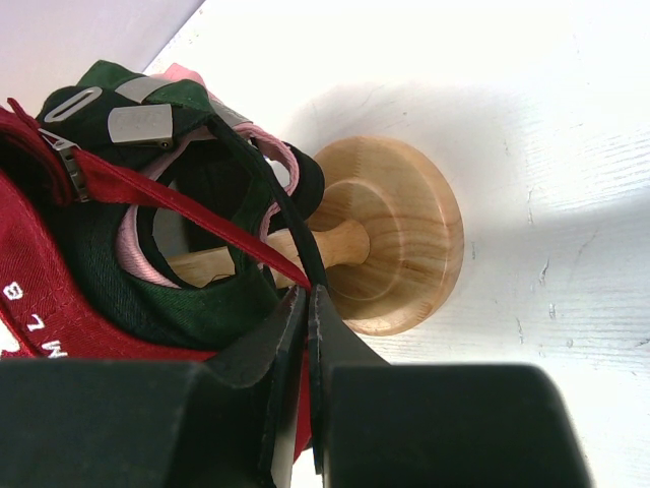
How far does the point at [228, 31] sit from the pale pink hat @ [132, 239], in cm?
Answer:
Approx. 33.0 cm
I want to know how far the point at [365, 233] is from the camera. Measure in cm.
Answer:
Approx. 29.3 cm
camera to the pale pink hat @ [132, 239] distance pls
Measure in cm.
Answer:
Approx. 14.8 cm
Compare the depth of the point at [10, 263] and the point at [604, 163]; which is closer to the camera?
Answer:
The point at [10, 263]
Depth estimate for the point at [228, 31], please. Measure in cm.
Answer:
Approx. 39.7 cm
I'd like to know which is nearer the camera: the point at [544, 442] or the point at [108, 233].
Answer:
The point at [544, 442]
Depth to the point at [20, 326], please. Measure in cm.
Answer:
Approx. 14.1 cm
